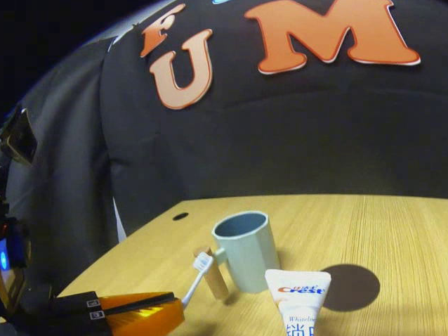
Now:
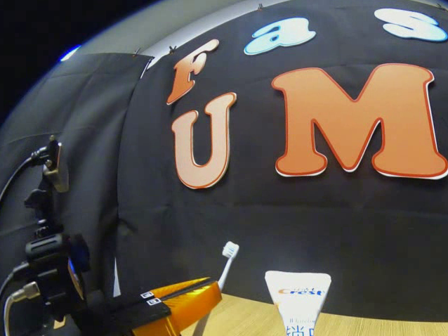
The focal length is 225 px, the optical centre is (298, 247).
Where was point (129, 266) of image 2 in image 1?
[129, 197]
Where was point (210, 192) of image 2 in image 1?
[198, 105]
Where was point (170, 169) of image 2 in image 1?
[153, 102]
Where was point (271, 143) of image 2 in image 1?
[251, 55]
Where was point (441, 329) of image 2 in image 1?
[443, 204]
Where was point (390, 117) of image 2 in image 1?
[358, 24]
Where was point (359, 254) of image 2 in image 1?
[350, 131]
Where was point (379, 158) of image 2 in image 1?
[354, 51]
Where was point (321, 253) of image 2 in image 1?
[317, 133]
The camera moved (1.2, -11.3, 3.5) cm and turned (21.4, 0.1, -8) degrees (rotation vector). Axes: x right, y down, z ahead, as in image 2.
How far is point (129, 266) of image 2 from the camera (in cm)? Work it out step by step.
Match in image 1: (129, 197)
Lens distortion: too large to triangulate
Depth by eye ≈ 72.3 cm
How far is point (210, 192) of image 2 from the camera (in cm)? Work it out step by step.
Match in image 1: (198, 105)
Lens distortion: too large to triangulate
Depth by eye ≈ 58.0 cm
